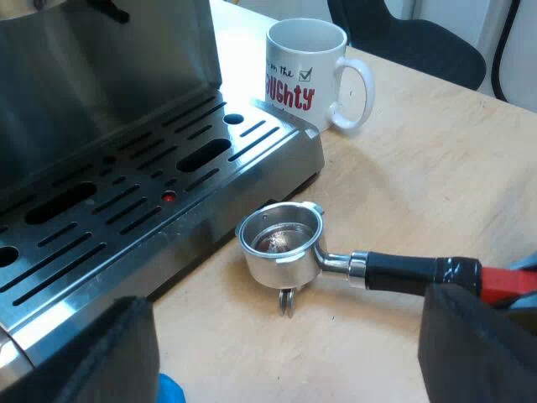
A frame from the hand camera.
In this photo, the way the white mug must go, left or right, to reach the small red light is left.
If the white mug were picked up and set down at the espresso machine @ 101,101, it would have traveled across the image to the left.
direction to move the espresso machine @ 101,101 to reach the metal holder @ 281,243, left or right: right
